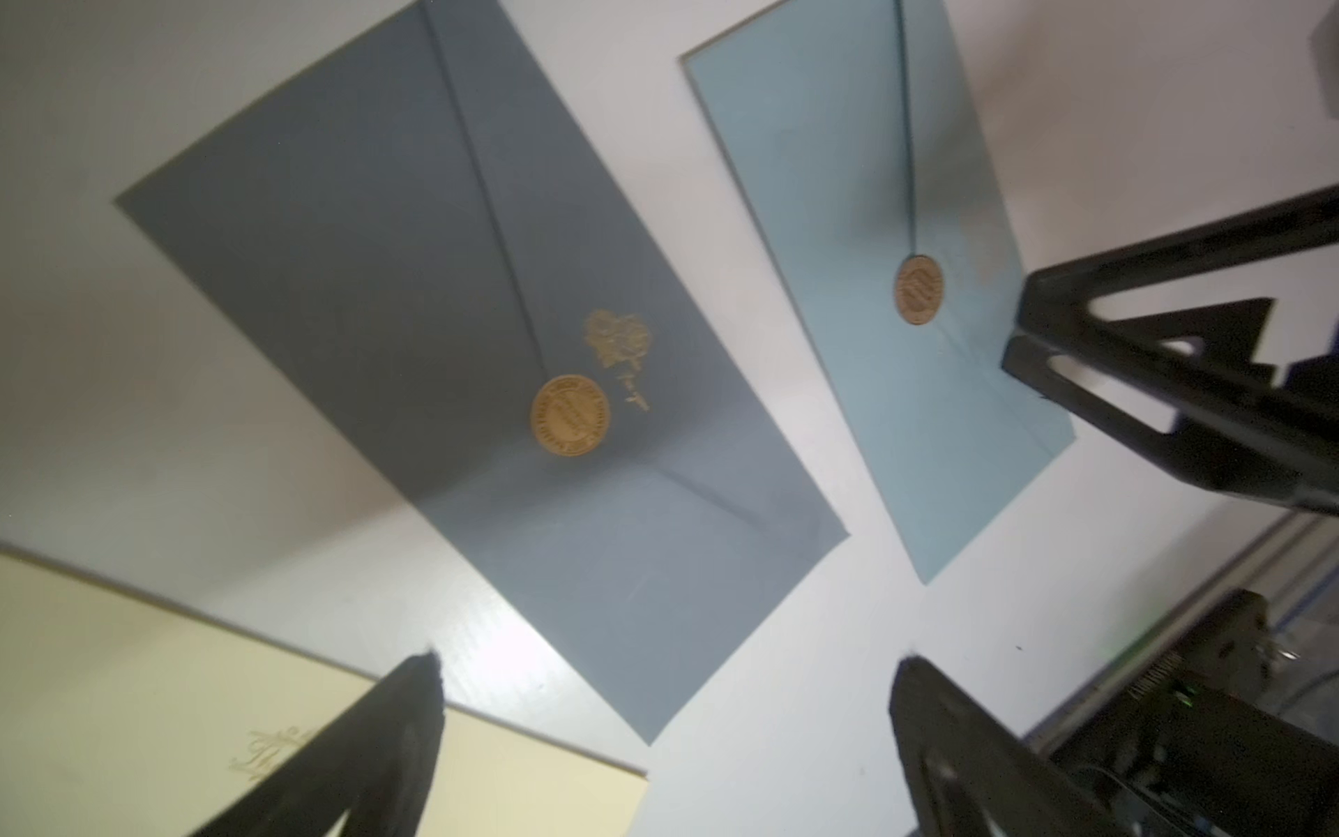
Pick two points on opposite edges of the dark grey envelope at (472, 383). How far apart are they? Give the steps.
Actual size ≈ 10.9 cm
Opposite edges: (382, 471), (639, 222)
Apparent size = √((639 - 382)² + (471 - 222)²) = 358 px
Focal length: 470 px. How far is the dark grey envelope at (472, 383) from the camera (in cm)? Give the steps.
Distance = focal length · actual size / apparent size = 470 · 10.9 / 358 = 14.3 cm
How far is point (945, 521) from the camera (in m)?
0.211
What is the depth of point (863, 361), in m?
0.188
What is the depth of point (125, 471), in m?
0.122
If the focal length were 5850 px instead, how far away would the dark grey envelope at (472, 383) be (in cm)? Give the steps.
Distance = focal length · actual size / apparent size = 5850 · 10.9 / 358 = 178.1 cm
